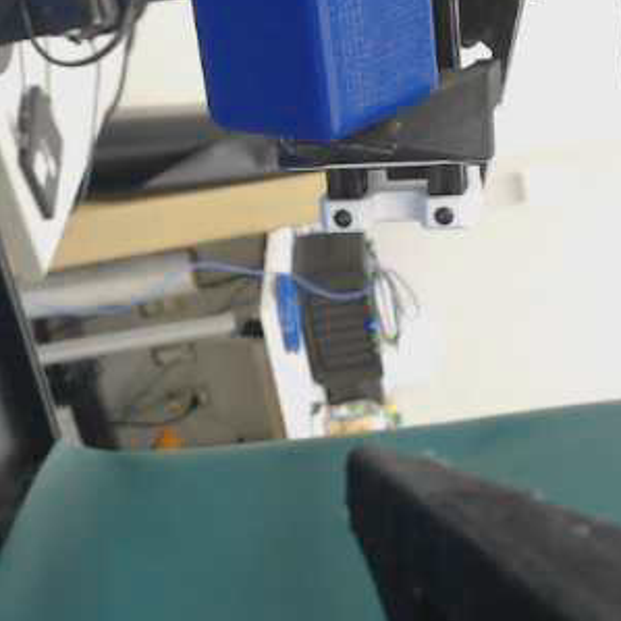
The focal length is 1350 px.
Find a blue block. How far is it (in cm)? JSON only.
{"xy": [314, 21], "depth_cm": 28.4}
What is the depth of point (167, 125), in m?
2.795
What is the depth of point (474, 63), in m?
0.392
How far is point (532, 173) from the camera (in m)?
3.152
